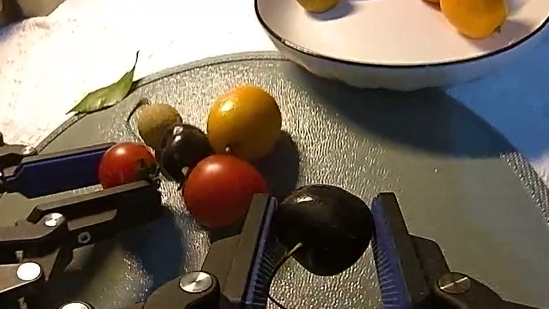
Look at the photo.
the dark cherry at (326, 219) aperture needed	2.7 centimetres.
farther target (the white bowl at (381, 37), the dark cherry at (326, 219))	The white bowl.
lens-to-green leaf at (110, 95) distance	24.4 centimetres.
